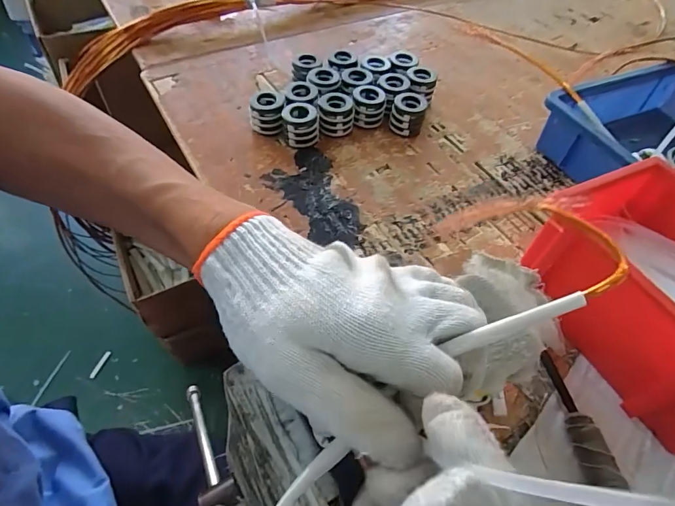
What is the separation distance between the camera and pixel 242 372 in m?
0.25

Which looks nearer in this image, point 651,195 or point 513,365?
point 513,365

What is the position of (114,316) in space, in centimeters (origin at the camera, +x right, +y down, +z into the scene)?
(-68.9, 19.5, 126.0)

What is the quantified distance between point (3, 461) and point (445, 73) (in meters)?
0.77

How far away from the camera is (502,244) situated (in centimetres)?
49.0

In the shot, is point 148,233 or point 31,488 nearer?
point 148,233

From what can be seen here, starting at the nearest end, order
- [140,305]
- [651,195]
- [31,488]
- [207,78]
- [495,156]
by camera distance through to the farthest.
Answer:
[31,488] → [651,195] → [495,156] → [207,78] → [140,305]

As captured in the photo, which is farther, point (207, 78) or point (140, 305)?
point (140, 305)

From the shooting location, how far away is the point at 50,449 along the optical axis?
1.332 ft

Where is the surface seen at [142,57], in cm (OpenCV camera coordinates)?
(-32.6, -32.7, 68.0)

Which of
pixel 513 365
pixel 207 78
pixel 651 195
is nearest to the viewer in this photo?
pixel 513 365

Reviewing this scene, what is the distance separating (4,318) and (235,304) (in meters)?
1.42

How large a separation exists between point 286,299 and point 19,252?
61.31 inches

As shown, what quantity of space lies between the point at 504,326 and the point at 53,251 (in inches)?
60.70

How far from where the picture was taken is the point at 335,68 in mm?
622

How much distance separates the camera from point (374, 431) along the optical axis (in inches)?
6.90

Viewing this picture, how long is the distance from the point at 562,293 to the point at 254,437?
0.32m

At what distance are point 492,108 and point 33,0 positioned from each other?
1552 millimetres

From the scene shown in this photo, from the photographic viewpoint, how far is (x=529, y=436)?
351 mm

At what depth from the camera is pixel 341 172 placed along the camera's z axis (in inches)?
21.15

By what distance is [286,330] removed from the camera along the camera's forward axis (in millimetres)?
183

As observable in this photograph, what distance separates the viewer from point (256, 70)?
0.68 m

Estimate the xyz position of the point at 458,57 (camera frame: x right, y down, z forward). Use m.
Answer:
(0.228, -0.369, 0.766)
